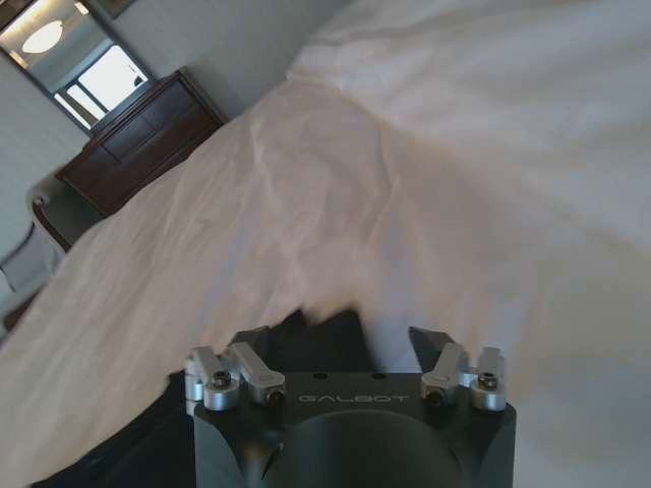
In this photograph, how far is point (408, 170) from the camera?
48.2 cm

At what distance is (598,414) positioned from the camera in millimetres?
202

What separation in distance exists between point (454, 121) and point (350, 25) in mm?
613

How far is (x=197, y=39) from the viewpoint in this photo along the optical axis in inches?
116.29

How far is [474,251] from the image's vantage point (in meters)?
0.320

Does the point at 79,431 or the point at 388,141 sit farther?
the point at 388,141

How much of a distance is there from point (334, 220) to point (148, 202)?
2.995 ft

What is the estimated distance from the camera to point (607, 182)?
252 mm

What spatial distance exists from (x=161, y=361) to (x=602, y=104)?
0.515 m

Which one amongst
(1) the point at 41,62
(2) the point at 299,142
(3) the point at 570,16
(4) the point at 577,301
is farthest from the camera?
(1) the point at 41,62

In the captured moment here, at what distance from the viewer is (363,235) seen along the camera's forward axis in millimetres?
415

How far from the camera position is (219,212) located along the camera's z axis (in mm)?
760

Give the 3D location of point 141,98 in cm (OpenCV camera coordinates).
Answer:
(-120.5, -100.0, 266.5)

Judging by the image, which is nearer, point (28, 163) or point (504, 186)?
point (504, 186)

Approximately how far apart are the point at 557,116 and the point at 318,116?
565 mm

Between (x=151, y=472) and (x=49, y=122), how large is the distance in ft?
11.172

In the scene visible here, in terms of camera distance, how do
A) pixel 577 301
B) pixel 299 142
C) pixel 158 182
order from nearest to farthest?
1. pixel 577 301
2. pixel 299 142
3. pixel 158 182

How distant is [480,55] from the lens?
1.299 feet

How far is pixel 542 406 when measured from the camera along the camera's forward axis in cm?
22.0

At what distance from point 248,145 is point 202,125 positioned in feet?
6.559

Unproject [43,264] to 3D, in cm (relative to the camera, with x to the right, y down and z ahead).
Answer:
(-231.5, 15.4, 329.2)

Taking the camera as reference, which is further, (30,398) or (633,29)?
(30,398)

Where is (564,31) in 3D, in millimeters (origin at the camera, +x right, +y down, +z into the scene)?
(198, -176, 322)
